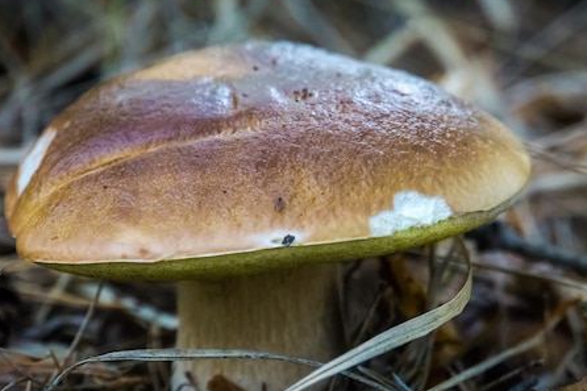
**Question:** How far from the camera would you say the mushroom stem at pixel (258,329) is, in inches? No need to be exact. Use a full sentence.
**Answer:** The mushroom stem at pixel (258,329) is at a depth of 11 in.

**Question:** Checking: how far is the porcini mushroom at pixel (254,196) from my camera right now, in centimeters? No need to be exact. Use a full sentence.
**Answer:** Along the camera's viewing axis, the porcini mushroom at pixel (254,196) is 23 cm out.

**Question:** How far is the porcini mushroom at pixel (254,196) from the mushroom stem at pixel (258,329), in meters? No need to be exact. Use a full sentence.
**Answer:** Taking depth into account, the porcini mushroom at pixel (254,196) and the mushroom stem at pixel (258,329) are 0.06 m apart.

